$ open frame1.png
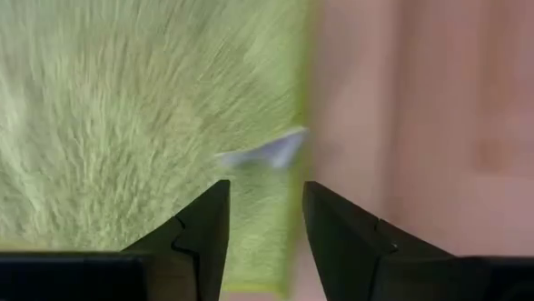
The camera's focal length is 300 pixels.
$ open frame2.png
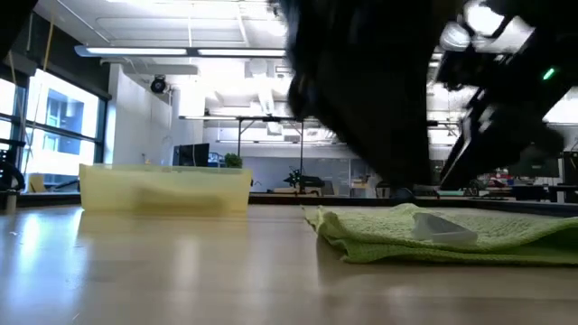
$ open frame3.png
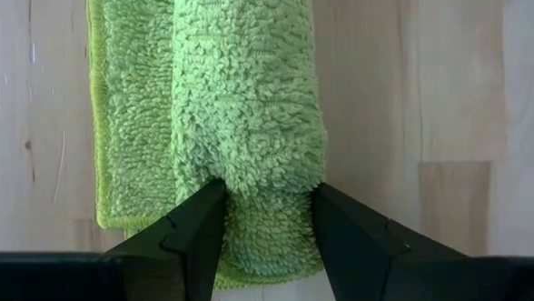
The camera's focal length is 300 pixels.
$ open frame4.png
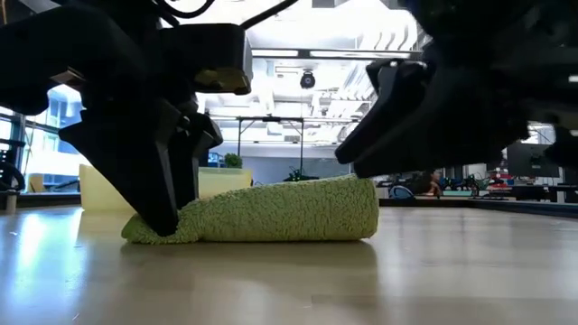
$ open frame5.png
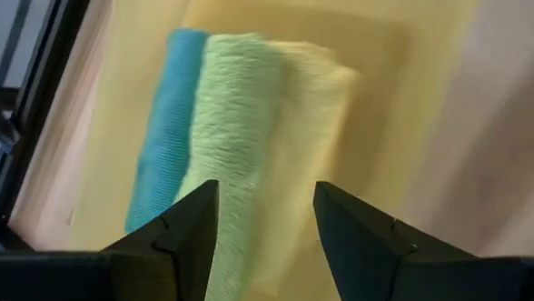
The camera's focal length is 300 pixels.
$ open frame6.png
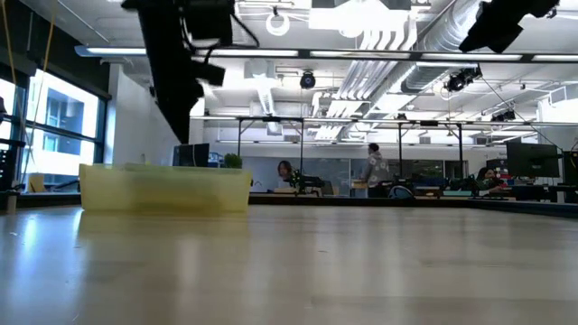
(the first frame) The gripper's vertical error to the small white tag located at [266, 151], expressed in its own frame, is 1.0 centimeters up.
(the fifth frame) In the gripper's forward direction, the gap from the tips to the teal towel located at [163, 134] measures 7.9 centimeters.
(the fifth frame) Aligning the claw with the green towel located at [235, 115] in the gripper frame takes 1.6 centimeters left and 1.7 centimeters up.
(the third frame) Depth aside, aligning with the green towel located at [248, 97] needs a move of 0.9 centimeters left and 3.8 centimeters up.
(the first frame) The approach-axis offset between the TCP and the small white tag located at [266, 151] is 2.1 centimeters.
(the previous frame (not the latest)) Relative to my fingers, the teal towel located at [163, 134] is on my left.
